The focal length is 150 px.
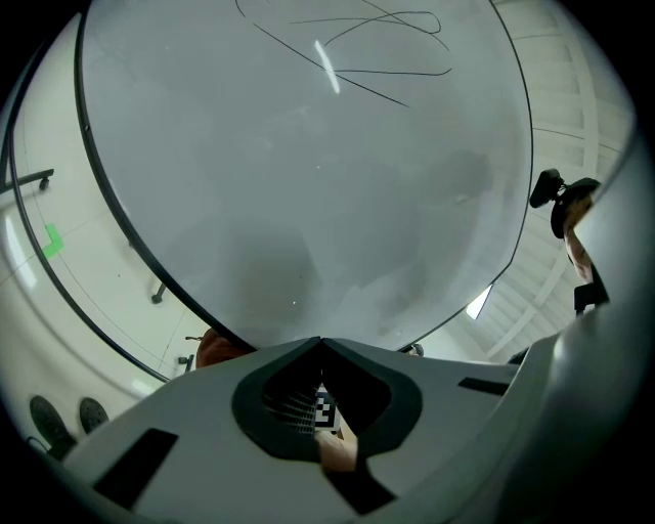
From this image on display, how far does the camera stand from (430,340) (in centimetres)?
210.7

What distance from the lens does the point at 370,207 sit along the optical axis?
0.19 metres

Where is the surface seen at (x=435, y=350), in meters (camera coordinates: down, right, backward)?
(1.492, 1.792, -1.944)

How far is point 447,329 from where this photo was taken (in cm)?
211.3

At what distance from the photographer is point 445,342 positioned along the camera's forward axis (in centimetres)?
196.6

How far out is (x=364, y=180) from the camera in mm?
174

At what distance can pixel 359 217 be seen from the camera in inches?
7.75

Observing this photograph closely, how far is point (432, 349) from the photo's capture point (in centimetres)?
197.7

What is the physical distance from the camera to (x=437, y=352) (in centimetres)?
190.5

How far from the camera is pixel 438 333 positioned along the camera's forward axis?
2135 millimetres
